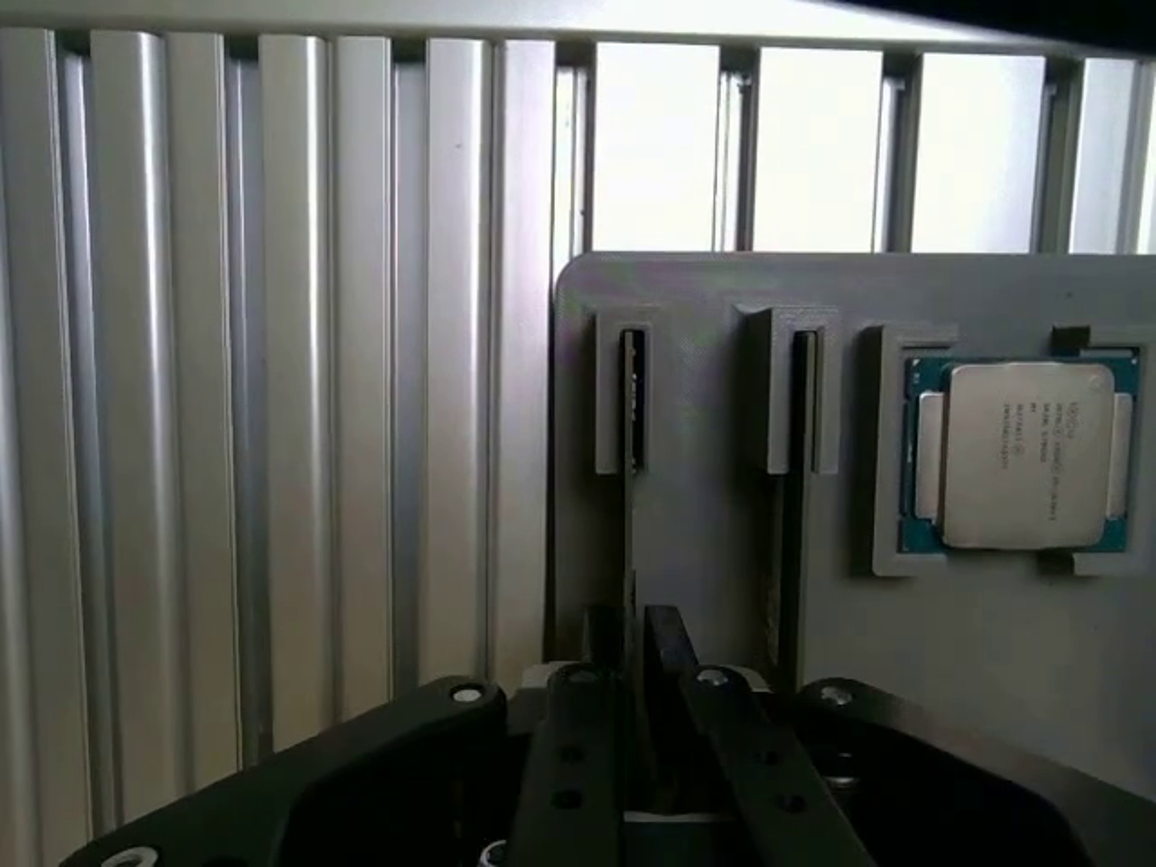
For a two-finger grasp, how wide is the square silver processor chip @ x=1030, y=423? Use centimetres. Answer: 3.7 centimetres
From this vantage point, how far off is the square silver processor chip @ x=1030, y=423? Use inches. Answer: 6.2 inches
